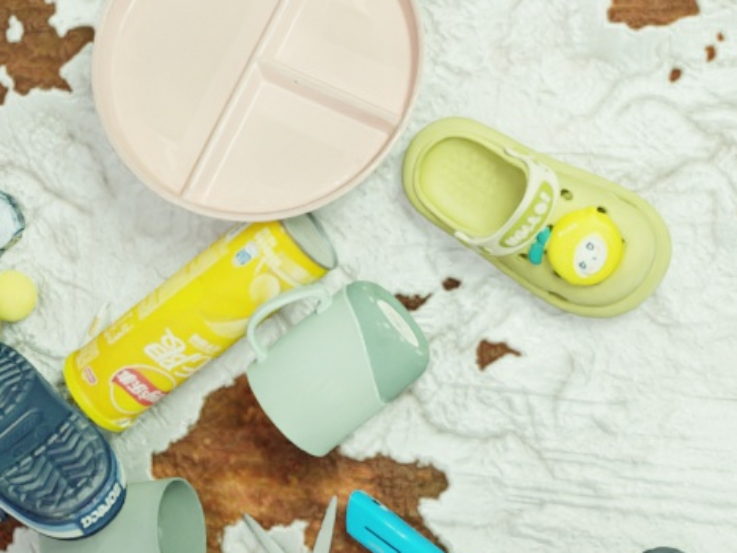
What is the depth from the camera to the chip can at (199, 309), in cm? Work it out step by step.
Opposite edges: (78, 406), (317, 221)
True size across the line of sight ≈ 22.0 cm
Apparent size = √((317 − 78)² + (406 − 221)²) = 302 px
Focal length ≈ 1450 px
Depth = focal length × true size / apparent size = 1450 × 22.0 / 302 = 105.6 cm
